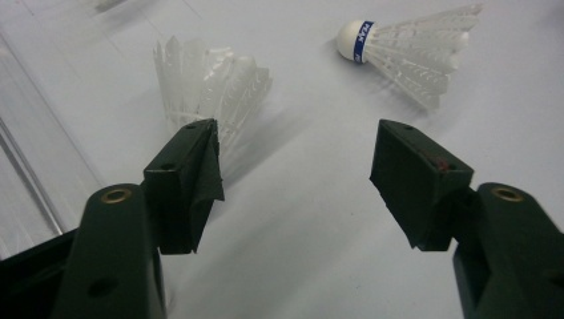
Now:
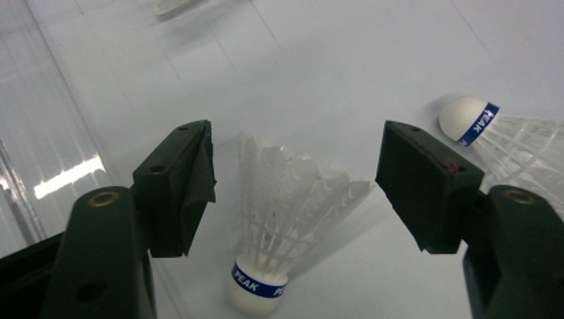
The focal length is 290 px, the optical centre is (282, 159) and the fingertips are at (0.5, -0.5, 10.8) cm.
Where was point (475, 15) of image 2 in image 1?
out of view
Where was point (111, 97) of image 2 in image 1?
[59, 70]
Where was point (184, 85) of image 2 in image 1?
[121, 54]
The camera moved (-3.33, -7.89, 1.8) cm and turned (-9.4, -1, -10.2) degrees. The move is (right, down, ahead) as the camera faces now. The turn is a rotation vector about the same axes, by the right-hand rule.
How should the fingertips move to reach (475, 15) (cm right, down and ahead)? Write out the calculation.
In image 1: out of view, so can't triangulate
Estimated depth ≈ 19.3 cm
Right of the camera ≈ 13.0 cm
Down from the camera ≈ -9.8 cm
From the fingertips = (right, down, depth) − fingertips = (13.0, -9.8, 19.3) − (0.5, -0.5, 10.8) = (12.5, -9.3, 8.5) cm
Between the fingers? no
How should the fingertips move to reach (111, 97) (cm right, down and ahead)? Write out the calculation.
In image 1: (59, 70)
Lens distortion: small
Corrected for the turn = (59, 70) rotated by (9.4, 1, 10.2) degrees = (75, -25)
Parallax in y = -25 − 97 = -122 px
Pixels from centre = -25 − 159 = -184 px
Depth = (focal length × move down − pixels from centre × move ahead) ÷ parallax = (290 × (-7.89) − (-184) × 1.8) ÷ (-122) = (-2288.1 − (-331.2)) ÷ (-122) = -1956.9 ÷ (-122) = 16.0 cm
Right of the camera = (x − centre x) × depth ÷ focal length = (111 − 282) × 16.0 ÷ 290 = -9.4 cm
Down from the camera = (y − centre y) × depth ÷ focal length = (97 − 159) × 16.0 ÷ 290 = -3.4 cm
From the fingertips = (right, down, depth) − fingertips = (-9.4, -3.4, 16.0) − (0.5, -0.5, 10.8) = (-9.9, -2.9, 5.2) cm
Between the fingers? no
